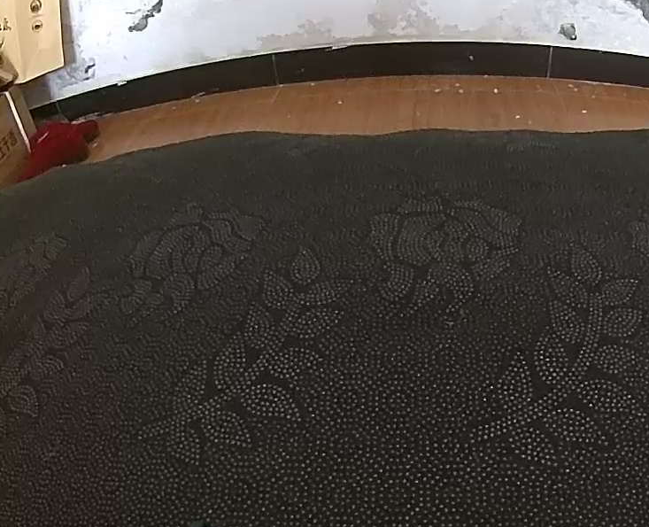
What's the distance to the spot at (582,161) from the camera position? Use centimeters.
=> 36.3 cm.
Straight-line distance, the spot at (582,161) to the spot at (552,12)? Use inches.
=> 47.6 in.
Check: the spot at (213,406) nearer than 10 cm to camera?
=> No.
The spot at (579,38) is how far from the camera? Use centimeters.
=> 133.5 cm.
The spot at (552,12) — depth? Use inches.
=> 51.4 in.
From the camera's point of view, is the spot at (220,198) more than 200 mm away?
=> Yes.
